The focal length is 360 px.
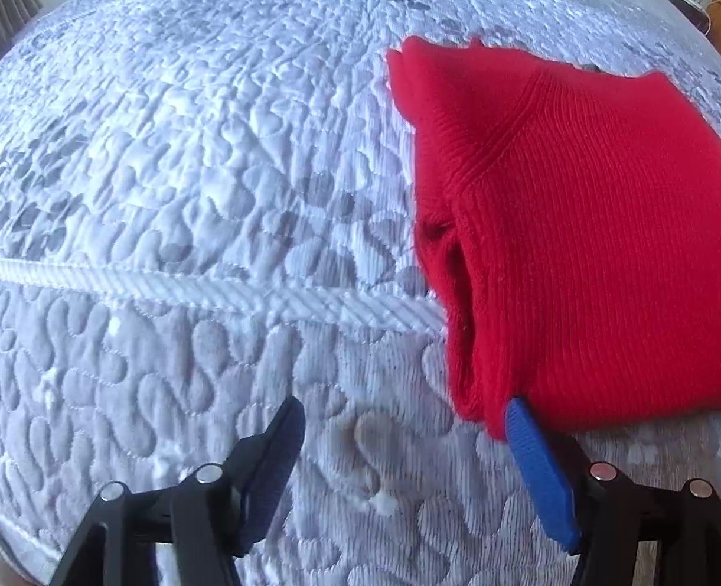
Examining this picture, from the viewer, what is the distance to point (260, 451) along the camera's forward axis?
87 millimetres

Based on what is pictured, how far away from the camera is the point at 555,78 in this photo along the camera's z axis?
0.589 ft

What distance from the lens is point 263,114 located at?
0.713 feet

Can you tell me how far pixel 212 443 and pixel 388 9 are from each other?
40.8 cm

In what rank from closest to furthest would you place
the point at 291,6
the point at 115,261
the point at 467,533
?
the point at 467,533 < the point at 115,261 < the point at 291,6

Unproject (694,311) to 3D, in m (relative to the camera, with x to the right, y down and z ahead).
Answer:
(0.161, 0.007, 0.121)

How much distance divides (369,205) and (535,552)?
0.616ft

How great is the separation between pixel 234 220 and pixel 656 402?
0.22m

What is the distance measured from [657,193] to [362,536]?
21.9 centimetres

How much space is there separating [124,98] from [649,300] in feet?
1.30

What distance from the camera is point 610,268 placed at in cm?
13.2

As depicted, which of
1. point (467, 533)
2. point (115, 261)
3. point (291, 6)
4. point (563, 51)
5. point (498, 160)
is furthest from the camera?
point (291, 6)

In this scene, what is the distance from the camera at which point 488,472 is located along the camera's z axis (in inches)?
5.12

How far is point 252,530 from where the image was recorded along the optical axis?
0.07m

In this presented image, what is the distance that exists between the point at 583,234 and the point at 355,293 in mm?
107

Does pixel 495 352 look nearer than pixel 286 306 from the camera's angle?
Yes

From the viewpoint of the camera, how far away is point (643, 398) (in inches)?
4.52

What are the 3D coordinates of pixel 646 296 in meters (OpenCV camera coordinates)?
(0.128, 0.000, 0.126)

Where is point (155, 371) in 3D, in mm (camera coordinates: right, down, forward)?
(-96, 34, 145)

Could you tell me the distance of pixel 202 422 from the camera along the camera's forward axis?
0.453 ft

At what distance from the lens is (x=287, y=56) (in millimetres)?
254

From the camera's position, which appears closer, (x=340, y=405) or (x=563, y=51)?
(x=340, y=405)
